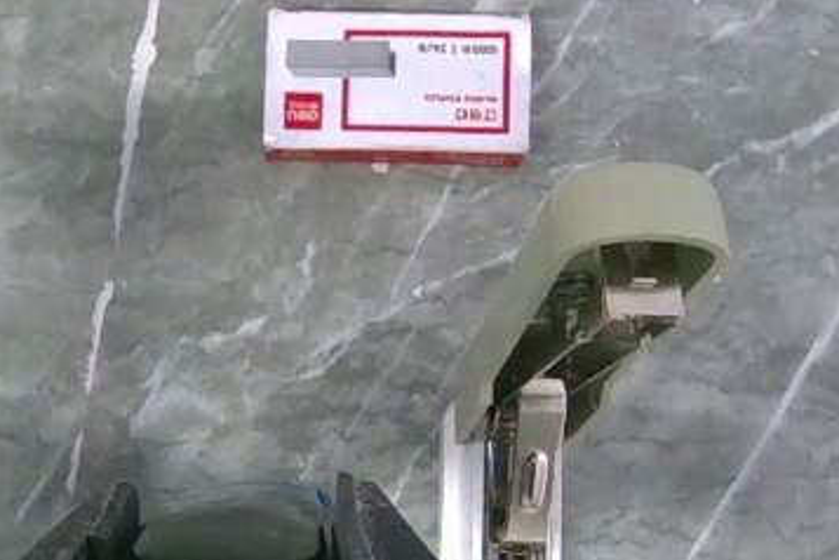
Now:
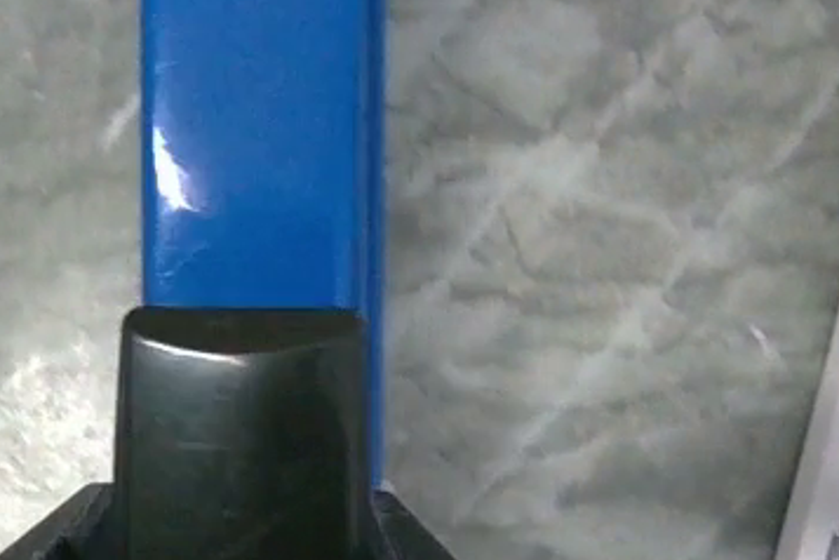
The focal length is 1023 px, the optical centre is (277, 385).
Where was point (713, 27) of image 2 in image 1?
[340, 438]
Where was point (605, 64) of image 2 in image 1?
[286, 461]
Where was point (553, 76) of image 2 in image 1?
[258, 469]
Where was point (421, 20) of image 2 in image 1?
[184, 444]
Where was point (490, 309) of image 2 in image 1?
out of view
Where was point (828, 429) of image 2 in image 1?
out of view
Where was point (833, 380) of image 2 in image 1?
out of view
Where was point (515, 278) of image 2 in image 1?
out of view
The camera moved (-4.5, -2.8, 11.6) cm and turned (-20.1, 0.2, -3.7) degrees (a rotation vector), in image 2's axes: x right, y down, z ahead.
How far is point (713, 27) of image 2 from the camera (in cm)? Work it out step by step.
In image 1: (340, 438)
Lens distortion: small
Corrected for the turn = (340, 438) rotated by (20.1, -0.2, 3.7) degrees = (347, 74)
Disparity in x = 347 - 713 = -366 px
Pixels from centre = 347 - 277 = 70 px
Depth = (focal length * move right - pixels from centre * move ahead) / disparity = (1023 * (-4.5) - 70 * 11.6) / (-366) = (-4603.5 - 812) / (-366) = -5415.5 / (-366) = 14.8 cm
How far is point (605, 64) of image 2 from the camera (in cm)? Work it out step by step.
In image 1: (286, 461)
Lens distortion: small
Corrected for the turn = (286, 461) rotated by (20.1, -0.2, 3.7) degrees = (290, 95)
Disparity in x = 290 - 605 = -315 px
Pixels from centre = 290 - 277 = 13 px
Depth = (focal length * move right - pixels from centre * move ahead) / disparity = (1023 * (-4.5) - 13 * 11.6) / (-315) = (-4603.5 - 150.8) / (-315) = -4754.3 / (-315) = 15.1 cm
